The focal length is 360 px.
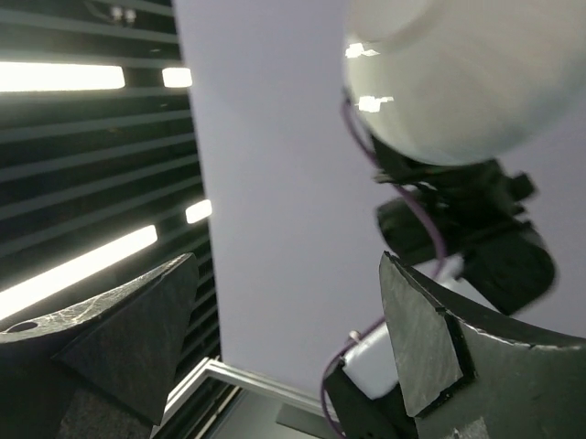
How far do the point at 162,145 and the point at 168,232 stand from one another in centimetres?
62.5

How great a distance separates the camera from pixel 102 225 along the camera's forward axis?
2.068 m

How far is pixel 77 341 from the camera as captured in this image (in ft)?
0.232

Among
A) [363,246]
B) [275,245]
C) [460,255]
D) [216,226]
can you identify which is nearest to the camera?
[460,255]

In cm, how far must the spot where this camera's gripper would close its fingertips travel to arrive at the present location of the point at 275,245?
64.2

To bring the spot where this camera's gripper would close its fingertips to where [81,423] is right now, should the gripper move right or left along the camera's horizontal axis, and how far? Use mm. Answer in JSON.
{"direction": "left", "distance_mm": 40}

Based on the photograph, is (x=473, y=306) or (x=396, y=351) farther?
(x=396, y=351)

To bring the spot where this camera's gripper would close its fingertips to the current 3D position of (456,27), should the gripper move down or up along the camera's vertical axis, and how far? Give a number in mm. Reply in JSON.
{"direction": "up", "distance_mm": 88}

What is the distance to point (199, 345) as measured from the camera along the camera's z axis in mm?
3165

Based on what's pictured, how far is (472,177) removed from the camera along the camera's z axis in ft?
0.948

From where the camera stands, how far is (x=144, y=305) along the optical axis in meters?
0.099

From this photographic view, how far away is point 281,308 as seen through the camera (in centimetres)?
84.4

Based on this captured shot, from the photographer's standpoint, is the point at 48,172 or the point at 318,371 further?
the point at 48,172

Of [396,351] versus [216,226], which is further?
[216,226]

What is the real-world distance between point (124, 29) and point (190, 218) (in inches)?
50.97

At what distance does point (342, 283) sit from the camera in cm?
74.3

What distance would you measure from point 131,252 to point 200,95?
1682mm

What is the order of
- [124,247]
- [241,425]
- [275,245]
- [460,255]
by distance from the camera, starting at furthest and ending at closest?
1. [241,425]
2. [124,247]
3. [275,245]
4. [460,255]

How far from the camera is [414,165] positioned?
10.04 inches

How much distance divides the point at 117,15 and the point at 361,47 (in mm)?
2245

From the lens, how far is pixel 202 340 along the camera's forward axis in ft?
10.474

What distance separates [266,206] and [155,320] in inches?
25.85

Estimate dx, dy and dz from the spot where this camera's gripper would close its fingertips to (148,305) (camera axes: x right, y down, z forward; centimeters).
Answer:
(-3.8, 0.7, -4.7)

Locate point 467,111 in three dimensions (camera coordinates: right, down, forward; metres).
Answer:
(0.066, -0.043, 0.142)

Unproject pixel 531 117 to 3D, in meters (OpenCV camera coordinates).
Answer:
(0.095, -0.041, 0.146)

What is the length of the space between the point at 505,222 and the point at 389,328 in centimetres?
23.8

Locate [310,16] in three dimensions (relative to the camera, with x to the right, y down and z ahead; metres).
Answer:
(0.017, -0.332, 0.590)
